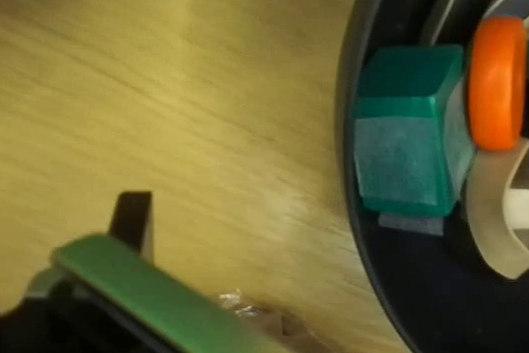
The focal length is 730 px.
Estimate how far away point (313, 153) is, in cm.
22.7
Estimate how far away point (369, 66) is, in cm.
20.2
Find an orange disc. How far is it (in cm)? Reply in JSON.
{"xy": [496, 72], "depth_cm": 19.1}
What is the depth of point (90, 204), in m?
0.224
